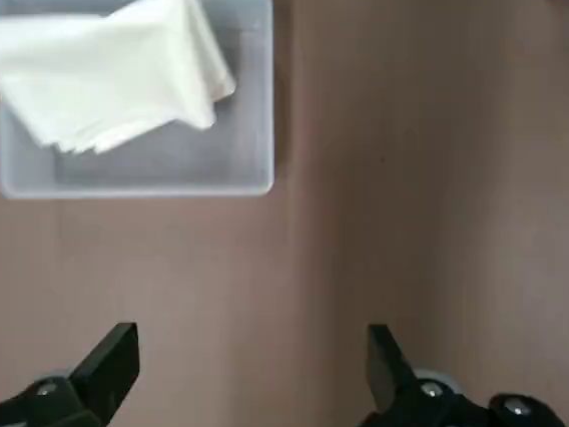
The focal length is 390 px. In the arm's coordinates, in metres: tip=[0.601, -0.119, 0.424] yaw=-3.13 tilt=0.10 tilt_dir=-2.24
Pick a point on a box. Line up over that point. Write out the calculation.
Box: at (177, 160)
Where the gripper would land: (258, 223)
Offset right in the picture ≈ -0.118 m
Offset up in the picture ≈ 0.092 m
Picture right, in the arm's axes = (cos(yaw), sin(yaw)) = (cos(-3.13), sin(-3.13)) = (-1.000, -0.012)
Picture up, in the arm's axes = (-sin(yaw), cos(yaw)) = (0.012, -1.000)
Move = offset right × picture right + offset up × picture up = -0.118 × (-1.000, -0.012) + 0.092 × (0.012, -1.000) = (0.119, -0.091) m
Target = tip + move = (0.601, -0.119) + (0.119, -0.091) = (0.720, -0.210) m
Distance to move = √(0.119² + (-0.091)²) = 0.150 m
Lined up already (within 0.02 m)? 0.150 ≥ 0.02, so no
